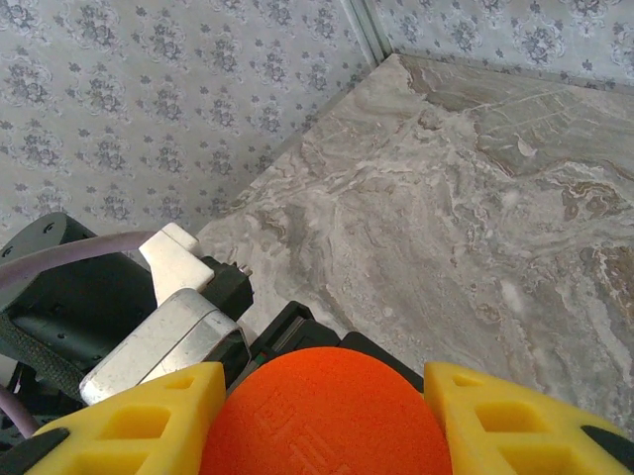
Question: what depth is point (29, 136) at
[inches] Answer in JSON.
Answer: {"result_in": 20.5}

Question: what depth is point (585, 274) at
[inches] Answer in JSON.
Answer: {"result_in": 12.6}

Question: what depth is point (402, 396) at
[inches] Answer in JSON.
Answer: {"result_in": 3.0}

